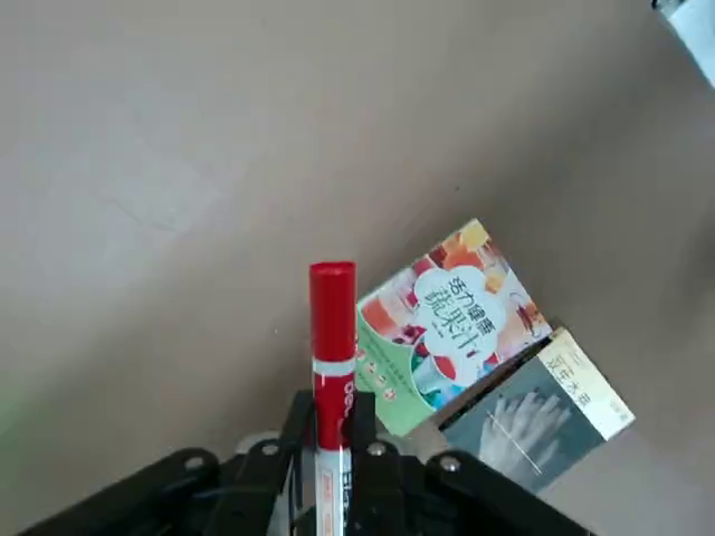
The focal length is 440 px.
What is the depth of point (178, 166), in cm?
49.3
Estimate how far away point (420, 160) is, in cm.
51.1
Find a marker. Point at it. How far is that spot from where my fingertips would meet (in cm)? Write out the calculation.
Where the fingertips would meet: pixel (336, 414), depth ~ 15.6 cm
Marker: pixel (331, 278), depth ~ 13.5 cm
Forward = object depth - fingertip depth = 13.5 - 15.6 = -2.1 cm
Right of the fingertips ~ -0.1 cm
Down from the fingertips ~ -4.9 cm
Distance = sqrt(forward**2 + right**2 + down**2) = sqrt((-2.1)**2 + (-0.1)**2 + (-4.9)**2) = 5.3 cm
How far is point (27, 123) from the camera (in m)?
0.47
